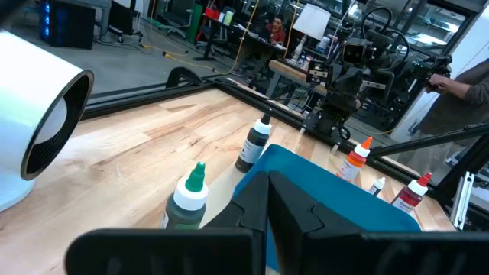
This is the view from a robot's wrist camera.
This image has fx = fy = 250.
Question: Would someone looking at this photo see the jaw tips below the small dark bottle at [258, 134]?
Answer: Yes.

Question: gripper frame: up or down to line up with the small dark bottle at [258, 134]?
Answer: In the gripper's frame, the vertical direction toward the small dark bottle at [258, 134] is down.

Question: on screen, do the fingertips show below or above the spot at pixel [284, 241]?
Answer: The fingertips appear above the spot at pixel [284, 241] in the camera image.

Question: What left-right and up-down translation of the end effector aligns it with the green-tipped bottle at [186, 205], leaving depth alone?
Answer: 2.4 in to the left and 2.6 in down, roughly.

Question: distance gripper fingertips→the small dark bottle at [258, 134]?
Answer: The small dark bottle at [258, 134] is 11.8 in away.

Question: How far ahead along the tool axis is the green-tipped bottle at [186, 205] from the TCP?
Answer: 3.0 in ahead.

